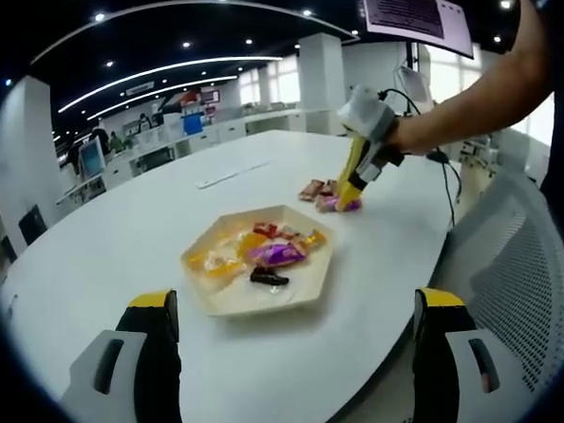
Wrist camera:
The surface at 204,144 has a depth from the camera of 89.8 inches.
The estimated depth of the surface at 159,112 from the camera is 194.6 inches.
The range from the camera to the surface at 314,322 is 7.6 inches.
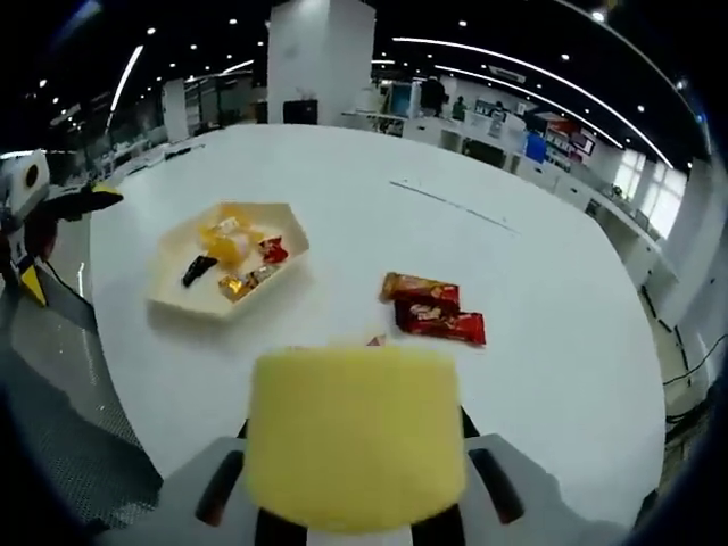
The surface at 470,121 has a depth from the camera of 67.3 inches.
The estimated depth of the surface at 390,76 from the camera is 172.6 inches.
The range from the camera to the surface at 488,101 is 174.1 inches.
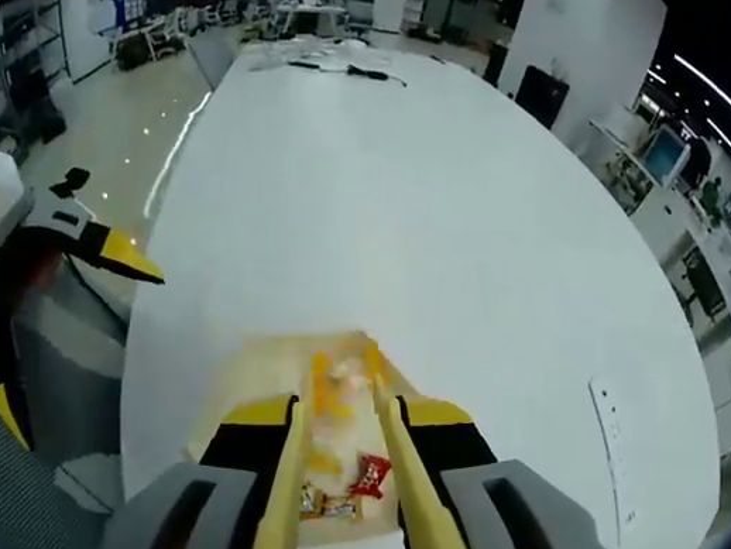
The surface at 580,302 has a depth from the camera of 15.8 inches.
The estimated depth of the surface at 508,189 from the camera is 21.6 inches.
The range from the camera to the surface at 291,44 is 39.5 inches.
